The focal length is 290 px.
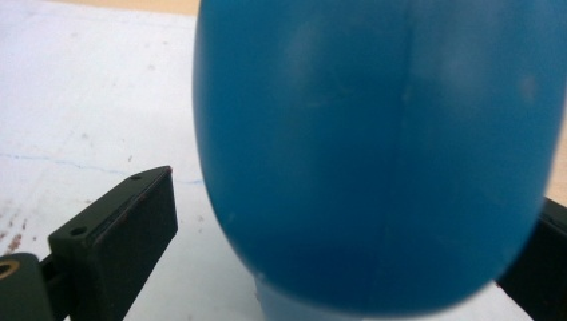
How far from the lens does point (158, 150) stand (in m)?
0.223

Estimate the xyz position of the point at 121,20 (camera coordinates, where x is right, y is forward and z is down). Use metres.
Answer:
(-0.181, 0.322, -0.156)

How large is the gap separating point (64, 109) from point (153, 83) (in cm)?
7.5

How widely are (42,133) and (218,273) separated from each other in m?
0.189

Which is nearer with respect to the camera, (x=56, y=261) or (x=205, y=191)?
(x=56, y=261)

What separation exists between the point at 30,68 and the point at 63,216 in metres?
0.178

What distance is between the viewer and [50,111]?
24.5cm

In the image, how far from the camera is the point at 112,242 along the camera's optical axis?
0.209 ft

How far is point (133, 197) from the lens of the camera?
2.90 inches

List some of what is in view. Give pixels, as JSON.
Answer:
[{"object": "blue bottle", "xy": [381, 154]}]

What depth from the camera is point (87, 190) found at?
0.203m

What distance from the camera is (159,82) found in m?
0.265

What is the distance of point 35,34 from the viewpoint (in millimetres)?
307

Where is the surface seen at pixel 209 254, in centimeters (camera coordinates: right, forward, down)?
(-4.6, 17.9, 5.8)

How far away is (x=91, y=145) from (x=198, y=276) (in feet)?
0.455

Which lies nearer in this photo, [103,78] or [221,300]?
[221,300]

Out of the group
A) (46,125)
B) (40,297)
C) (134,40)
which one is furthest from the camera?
(134,40)

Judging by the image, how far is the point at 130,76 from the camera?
270 millimetres
